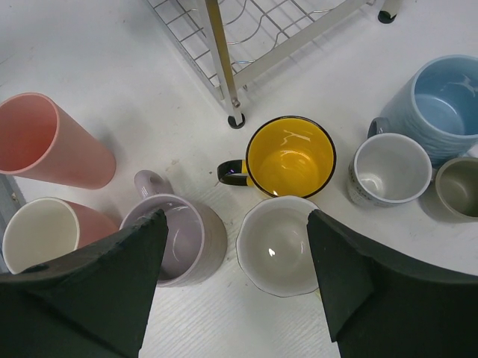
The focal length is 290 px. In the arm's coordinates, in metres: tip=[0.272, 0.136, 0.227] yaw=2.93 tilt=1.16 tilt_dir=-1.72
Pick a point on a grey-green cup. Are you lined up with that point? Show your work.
Grey-green cup: at (441, 198)
Going straight down, the gripper lands at: (255, 235)
Offset right in the picture ≈ 0.184 m
Offset up in the picture ≈ 0.039 m
Picture right, in the arm's axes = (cos(yaw), sin(yaw)) = (cos(2.93), sin(2.93)) = (-0.978, 0.210)
Picture up, in the arm's axes = (-sin(yaw), cos(yaw)) = (-0.210, -0.978)
Move = offset right × picture right + offset up × picture up = 0.184 × (-0.978, 0.210) + 0.039 × (-0.210, -0.978) = (-0.188, 0.000) m
Target = tip + move = (0.272, 0.136) + (-0.188, 0.000) = (0.084, 0.136) m
Length of the move = √((-0.188)² + 0.000²) = 0.188 m
Lined up (within 0.02 m)? 0.188 ≥ 0.02, so no
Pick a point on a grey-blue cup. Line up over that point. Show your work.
Grey-blue cup: at (434, 111)
Going straight down, the gripper lands at: (255, 235)
Offset right in the picture ≈ 0.214 m
Offset up in the picture ≈ 0.156 m
Picture right, in the arm's axes = (cos(yaw), sin(yaw)) = (cos(2.93), sin(2.93)) = (-0.978, 0.210)
Picture up, in the arm's axes = (-sin(yaw), cos(yaw)) = (-0.210, -0.978)
Move = offset right × picture right + offset up × picture up = 0.214 × (-0.978, 0.210) + 0.156 × (-0.210, -0.978) = (-0.242, -0.108) m
Target = tip + move = (0.272, 0.136) + (-0.242, -0.108) = (0.030, 0.028) m
Length of the move = √((-0.242)² + (-0.108)²) = 0.265 m
Lined up before moving (within 0.02 m)? 0.265 ≥ 0.02, so no
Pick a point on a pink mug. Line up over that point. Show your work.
Pink mug: at (39, 147)
Going straight down, the gripper lands at: (255, 235)
Offset right in the picture ≈ -0.259 m
Offset up in the picture ≈ 0.106 m
Picture right, in the arm's axes = (cos(yaw), sin(yaw)) = (cos(2.93), sin(2.93)) = (-0.978, 0.210)
Picture up, in the arm's axes = (-sin(yaw), cos(yaw)) = (-0.210, -0.978)
Move = offset right × picture right + offset up × picture up = -0.259 × (-0.978, 0.210) + 0.106 × (-0.210, -0.978) = (0.231, -0.158) m
Target = tip + move = (0.272, 0.136) + (0.231, -0.158) = (0.503, -0.022) m
Length of the move = √(0.231² + (-0.158)²) = 0.280 m
Lined up before moving (within 0.02 m)? 0.280 ≥ 0.02, so no
